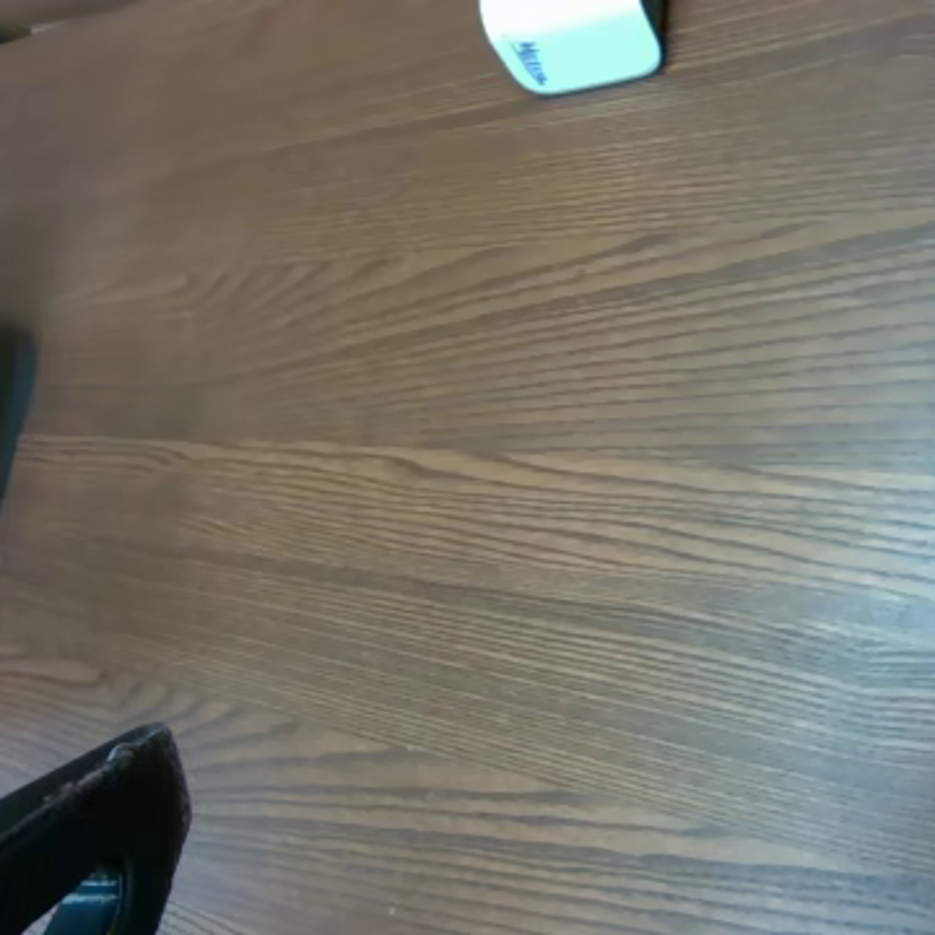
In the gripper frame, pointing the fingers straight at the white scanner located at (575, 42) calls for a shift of 0.9 cm left and 8.9 cm up.
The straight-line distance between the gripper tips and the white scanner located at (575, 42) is 43.4 cm.
